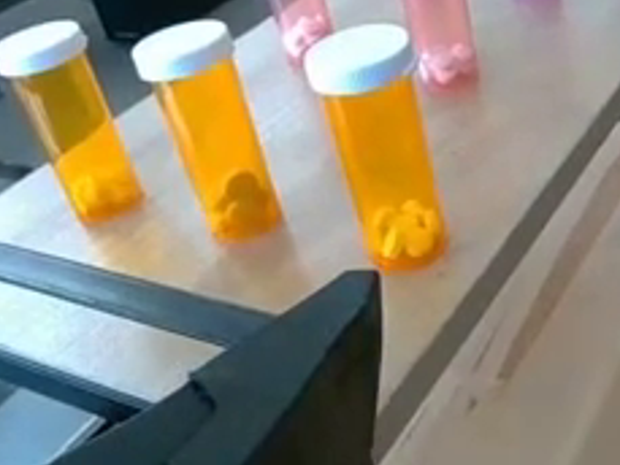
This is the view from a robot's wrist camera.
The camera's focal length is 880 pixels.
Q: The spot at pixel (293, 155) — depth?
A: From the viewpoint of this photo, the spot at pixel (293, 155) is 31.2 cm away.
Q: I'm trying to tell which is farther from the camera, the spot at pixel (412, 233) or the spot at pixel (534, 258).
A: Of the spot at pixel (412, 233) and the spot at pixel (534, 258), the one with the larger depth is the spot at pixel (534, 258).
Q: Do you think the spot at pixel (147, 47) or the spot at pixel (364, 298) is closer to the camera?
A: In this photo, of the spot at pixel (147, 47) and the spot at pixel (364, 298), the one closer to the camera is the spot at pixel (364, 298).
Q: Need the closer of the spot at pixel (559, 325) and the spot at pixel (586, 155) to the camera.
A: In the depth comparison of the spot at pixel (559, 325) and the spot at pixel (586, 155), the closer one is the spot at pixel (586, 155).
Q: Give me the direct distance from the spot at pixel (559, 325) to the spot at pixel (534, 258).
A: Between the spot at pixel (559, 325) and the spot at pixel (534, 258), the distance is 5.8 cm.
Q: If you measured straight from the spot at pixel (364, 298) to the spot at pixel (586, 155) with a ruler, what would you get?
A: The direct distance between the spot at pixel (364, 298) and the spot at pixel (586, 155) works out to 20.2 cm.
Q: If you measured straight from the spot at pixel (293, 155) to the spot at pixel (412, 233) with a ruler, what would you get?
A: As the crow flies, the spot at pixel (293, 155) to the spot at pixel (412, 233) is 8.7 cm.
